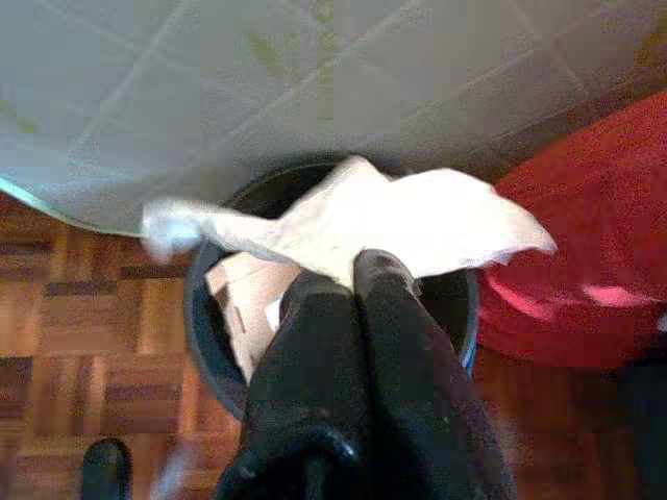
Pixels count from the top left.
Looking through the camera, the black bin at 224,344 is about 47.3 cm away.
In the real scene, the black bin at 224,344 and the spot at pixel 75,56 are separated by 30.7 cm, point to point.
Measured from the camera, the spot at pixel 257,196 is 48.2 cm away.
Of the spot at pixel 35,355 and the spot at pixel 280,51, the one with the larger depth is the spot at pixel 35,355.
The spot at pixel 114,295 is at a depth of 74.2 cm.
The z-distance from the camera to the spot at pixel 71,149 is 43.4 cm.
